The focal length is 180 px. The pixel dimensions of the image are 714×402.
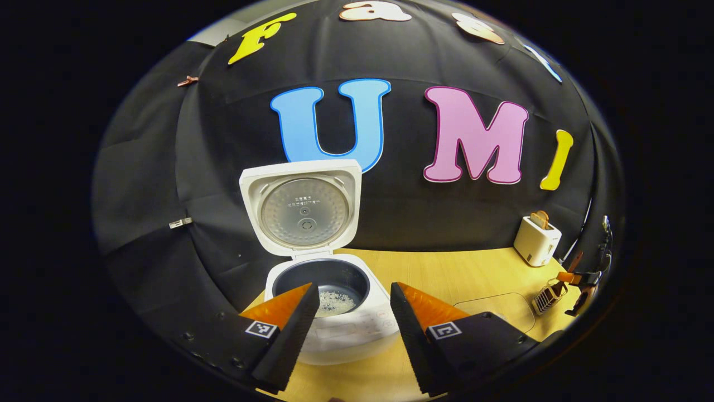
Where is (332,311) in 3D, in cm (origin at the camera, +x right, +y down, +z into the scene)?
(-5.9, 28.8, 35.8)

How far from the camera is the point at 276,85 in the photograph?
371 millimetres

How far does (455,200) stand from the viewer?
0.497 meters

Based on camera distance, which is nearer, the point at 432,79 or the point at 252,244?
the point at 432,79

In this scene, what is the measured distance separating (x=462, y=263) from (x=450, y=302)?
22.6 centimetres

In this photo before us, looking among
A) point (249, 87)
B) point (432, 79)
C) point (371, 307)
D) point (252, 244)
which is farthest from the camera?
point (252, 244)

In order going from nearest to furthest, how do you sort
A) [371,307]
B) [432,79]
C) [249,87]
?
[371,307] → [432,79] → [249,87]

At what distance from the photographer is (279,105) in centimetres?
40.2

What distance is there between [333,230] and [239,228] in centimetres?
47.7

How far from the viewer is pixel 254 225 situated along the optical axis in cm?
33.3

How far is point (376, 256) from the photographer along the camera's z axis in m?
0.676

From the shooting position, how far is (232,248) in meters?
0.617

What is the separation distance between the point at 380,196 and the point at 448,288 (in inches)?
15.97

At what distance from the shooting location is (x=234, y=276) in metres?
0.621

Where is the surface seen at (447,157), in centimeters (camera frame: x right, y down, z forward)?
(24.4, -14.7, 42.5)

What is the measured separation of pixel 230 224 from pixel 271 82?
618 mm

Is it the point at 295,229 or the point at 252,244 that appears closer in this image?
the point at 295,229

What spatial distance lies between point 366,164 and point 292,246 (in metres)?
0.307

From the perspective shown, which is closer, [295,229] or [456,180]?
[295,229]

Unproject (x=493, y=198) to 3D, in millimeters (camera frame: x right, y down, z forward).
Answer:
(453, -27, 466)

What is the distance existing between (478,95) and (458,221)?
46.5cm

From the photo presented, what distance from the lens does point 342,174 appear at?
0.359m

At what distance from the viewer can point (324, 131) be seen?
0.438m
